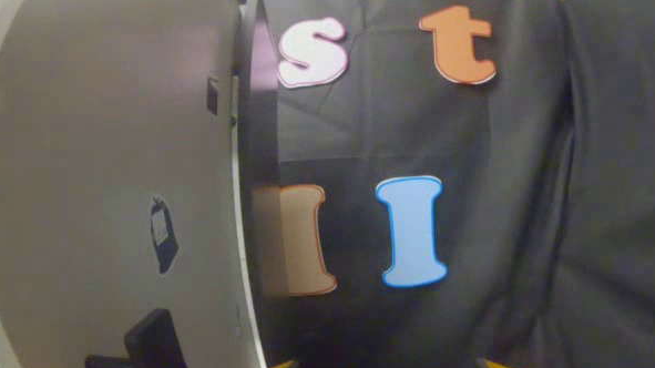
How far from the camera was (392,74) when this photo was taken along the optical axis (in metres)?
0.921

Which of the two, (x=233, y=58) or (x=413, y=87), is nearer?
(x=233, y=58)

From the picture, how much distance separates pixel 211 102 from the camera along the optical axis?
370mm

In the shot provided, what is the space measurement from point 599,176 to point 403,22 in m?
0.717

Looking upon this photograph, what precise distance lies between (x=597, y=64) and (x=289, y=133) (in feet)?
2.884

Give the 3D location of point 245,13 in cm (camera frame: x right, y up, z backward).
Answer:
(-12.0, 26.3, -43.2)

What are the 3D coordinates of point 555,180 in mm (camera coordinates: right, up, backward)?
(614, 28, -849)

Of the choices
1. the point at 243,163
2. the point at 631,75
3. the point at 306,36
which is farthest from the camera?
the point at 306,36

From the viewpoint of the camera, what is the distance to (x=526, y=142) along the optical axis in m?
0.842

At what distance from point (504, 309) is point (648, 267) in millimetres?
450

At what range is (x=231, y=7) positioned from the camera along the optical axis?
40.3 centimetres

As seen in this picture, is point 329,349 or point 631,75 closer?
point 631,75

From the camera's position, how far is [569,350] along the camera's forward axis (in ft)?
2.493

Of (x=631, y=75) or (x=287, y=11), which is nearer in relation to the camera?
(x=631, y=75)

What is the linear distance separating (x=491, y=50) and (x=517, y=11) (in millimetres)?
190

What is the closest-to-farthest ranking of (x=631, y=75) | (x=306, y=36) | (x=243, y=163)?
(x=243, y=163), (x=631, y=75), (x=306, y=36)

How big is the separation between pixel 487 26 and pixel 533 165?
48.7cm

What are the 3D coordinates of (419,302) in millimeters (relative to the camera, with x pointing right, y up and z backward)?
(246, -370, -921)

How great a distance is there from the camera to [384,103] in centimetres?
92.4

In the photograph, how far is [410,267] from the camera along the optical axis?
918 mm

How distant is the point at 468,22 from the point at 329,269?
2.924ft

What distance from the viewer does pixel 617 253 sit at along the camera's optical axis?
2.149ft

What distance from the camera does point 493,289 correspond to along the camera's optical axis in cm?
87.2
